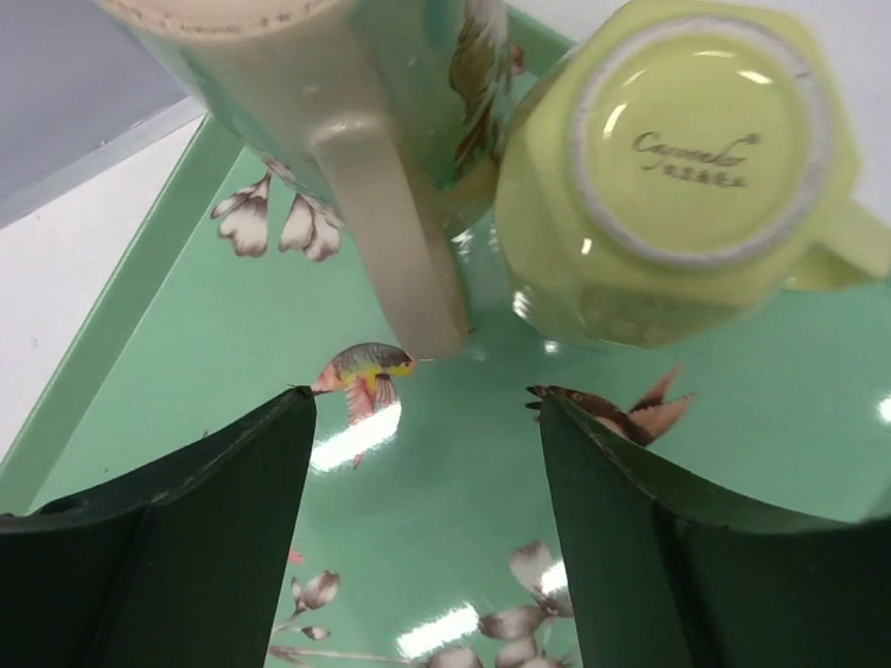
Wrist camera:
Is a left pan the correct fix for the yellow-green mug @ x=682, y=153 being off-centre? no
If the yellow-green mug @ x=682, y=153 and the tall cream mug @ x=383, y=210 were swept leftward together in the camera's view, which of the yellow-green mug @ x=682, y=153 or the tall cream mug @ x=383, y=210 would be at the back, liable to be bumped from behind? the yellow-green mug
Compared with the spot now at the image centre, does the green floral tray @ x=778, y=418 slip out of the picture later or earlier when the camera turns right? later
